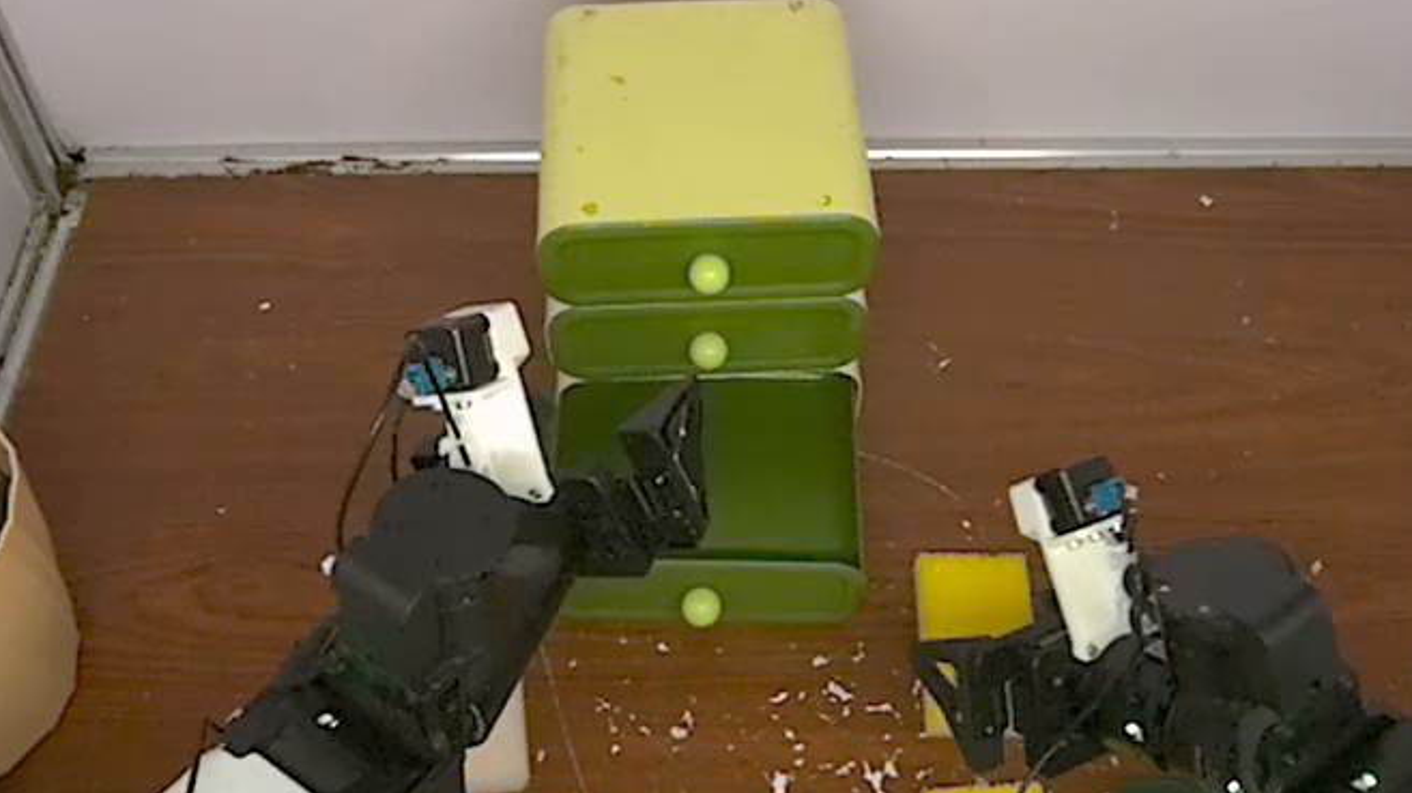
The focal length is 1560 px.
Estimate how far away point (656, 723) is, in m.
0.936
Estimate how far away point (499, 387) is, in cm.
70.0
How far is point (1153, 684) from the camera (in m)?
0.718
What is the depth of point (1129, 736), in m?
0.724
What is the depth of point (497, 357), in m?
0.702
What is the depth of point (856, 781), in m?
0.912
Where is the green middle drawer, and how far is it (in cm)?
(604, 336), 97.0 cm
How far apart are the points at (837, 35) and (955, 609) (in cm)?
37.0
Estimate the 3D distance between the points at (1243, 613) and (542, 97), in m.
0.536
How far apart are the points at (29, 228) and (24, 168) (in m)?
0.054
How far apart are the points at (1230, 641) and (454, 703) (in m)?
0.320
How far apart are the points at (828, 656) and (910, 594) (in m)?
0.069
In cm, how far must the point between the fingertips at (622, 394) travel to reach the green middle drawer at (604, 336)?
16.9
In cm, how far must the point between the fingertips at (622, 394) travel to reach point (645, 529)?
9.8
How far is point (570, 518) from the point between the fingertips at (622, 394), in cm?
10.4
